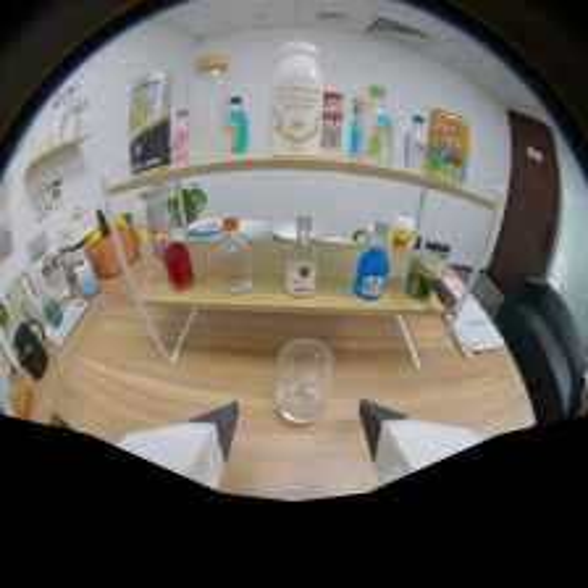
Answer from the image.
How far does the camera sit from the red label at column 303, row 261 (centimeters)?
26.1 cm
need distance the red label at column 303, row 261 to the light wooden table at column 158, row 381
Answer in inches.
13.1 in
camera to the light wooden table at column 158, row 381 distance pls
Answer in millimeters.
343 mm
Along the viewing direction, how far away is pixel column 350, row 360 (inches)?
15.9 in
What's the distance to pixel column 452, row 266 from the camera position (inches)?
88.8 in
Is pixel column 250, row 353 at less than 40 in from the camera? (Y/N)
Y
